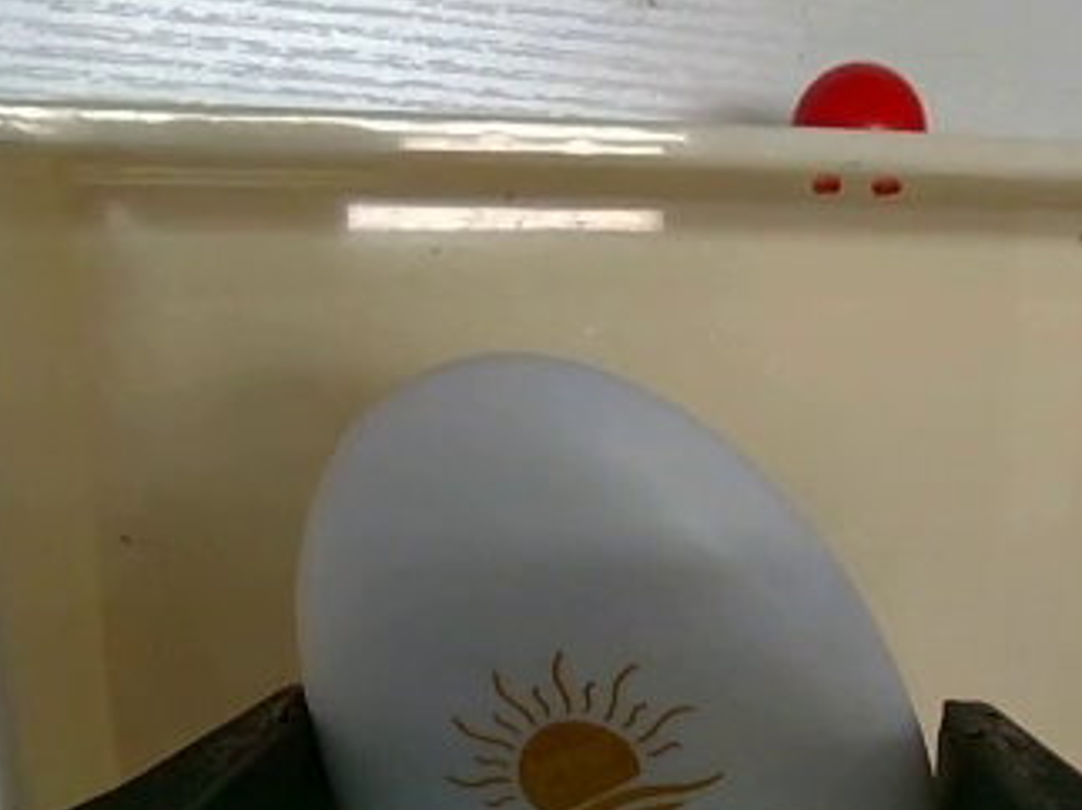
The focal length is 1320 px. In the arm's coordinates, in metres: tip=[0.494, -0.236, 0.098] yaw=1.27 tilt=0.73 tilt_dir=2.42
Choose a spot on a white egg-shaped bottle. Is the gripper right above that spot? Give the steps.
White egg-shaped bottle: pixel (624, 748)
Where the gripper would land: (637, 723)
Offset right in the image ≈ -0.009 m
Offset up in the image ≈ 0.007 m
Image right, in the arm's axes = (cos(yaw), sin(yaw)) = (cos(1.27), sin(1.27)) = (0.296, 0.955)
Image up, in the arm's axes = (-sin(yaw), cos(yaw)) = (-0.955, 0.296)
Move = offset right × image right + offset up × image up = -0.009 × (0.296, 0.955) + 0.007 × (-0.955, 0.296) = (-0.009, -0.007) m
Target = tip + move = (0.494, -0.236) + (-0.009, -0.007) = (0.485, -0.243) m
Length of the move = √((-0.009)² + (-0.007)²) = 0.011 m
Lined up (within 0.02 m)? 0.011 < 0.02, so yes
